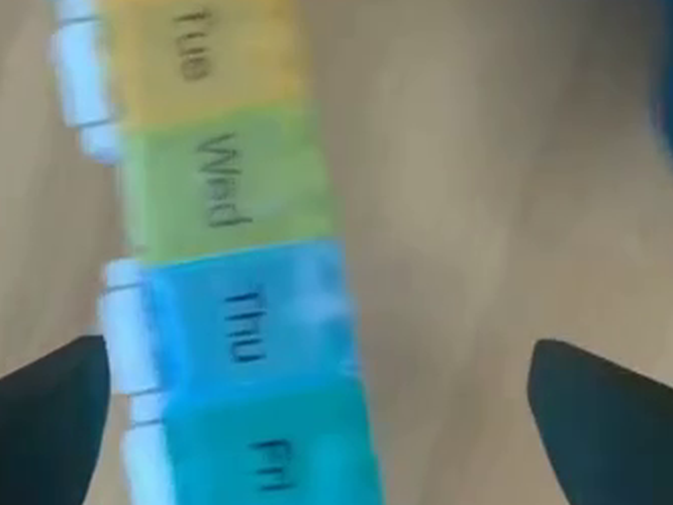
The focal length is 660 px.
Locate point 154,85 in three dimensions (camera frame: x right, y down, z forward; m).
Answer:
(-0.041, -0.037, 0.143)

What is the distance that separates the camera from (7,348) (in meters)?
0.162

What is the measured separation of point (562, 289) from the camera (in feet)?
0.578

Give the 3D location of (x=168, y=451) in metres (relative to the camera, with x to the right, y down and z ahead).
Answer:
(-0.038, 0.045, 0.145)

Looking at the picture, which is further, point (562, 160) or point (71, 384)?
point (562, 160)

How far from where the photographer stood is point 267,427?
0.145 m

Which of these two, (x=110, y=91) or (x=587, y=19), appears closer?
(x=110, y=91)

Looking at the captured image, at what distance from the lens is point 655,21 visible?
0.593 feet

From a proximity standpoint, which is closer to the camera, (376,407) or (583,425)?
(583,425)

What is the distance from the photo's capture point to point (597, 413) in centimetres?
9.2

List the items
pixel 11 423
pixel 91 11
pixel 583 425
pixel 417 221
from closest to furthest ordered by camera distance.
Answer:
pixel 11 423 → pixel 583 425 → pixel 91 11 → pixel 417 221

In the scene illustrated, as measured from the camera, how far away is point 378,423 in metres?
0.171

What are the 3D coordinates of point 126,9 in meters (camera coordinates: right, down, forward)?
(-0.047, -0.054, 0.143)

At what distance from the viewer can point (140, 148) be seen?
5.62 inches

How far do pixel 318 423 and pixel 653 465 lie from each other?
0.256ft

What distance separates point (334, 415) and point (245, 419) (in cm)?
2.0

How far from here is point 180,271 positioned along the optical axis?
14.3 cm

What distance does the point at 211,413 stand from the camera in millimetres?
143

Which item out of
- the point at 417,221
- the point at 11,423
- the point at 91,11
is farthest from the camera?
the point at 417,221

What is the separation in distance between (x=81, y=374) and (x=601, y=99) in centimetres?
14.8

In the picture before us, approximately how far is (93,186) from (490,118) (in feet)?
0.344

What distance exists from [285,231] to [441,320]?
52mm
